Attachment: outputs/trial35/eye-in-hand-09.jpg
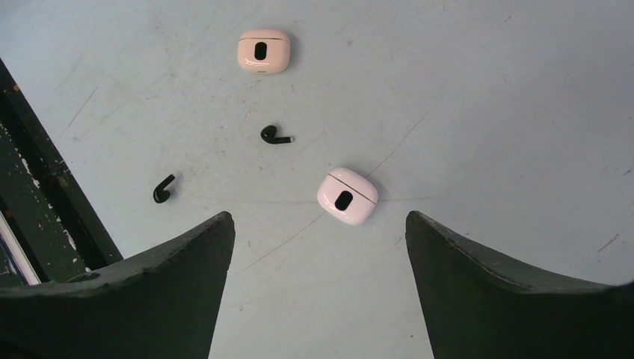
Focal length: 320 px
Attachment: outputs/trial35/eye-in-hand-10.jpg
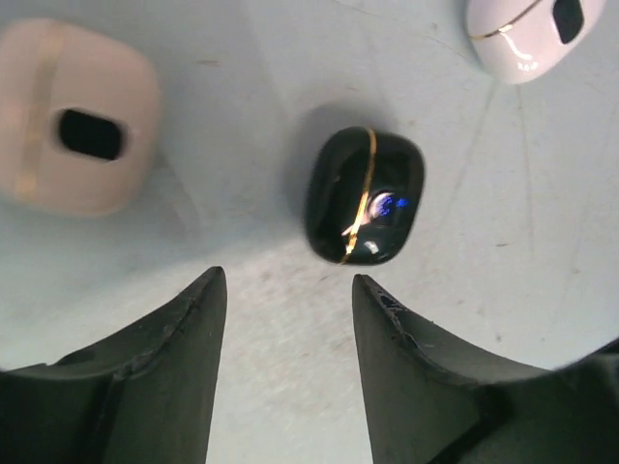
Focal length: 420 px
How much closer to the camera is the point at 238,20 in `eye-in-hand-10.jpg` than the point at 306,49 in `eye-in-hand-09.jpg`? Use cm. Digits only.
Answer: 20.3
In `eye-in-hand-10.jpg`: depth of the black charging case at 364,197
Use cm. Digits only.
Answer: 14.9
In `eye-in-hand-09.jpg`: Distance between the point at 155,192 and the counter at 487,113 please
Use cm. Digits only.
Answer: 33.9
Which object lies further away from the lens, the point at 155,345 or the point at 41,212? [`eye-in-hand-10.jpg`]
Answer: point at 41,212
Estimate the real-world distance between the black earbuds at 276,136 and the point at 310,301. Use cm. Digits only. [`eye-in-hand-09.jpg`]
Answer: 16.6
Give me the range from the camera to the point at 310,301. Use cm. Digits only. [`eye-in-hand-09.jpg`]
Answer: 30.7
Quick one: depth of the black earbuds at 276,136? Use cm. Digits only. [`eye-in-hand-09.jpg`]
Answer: 33.1
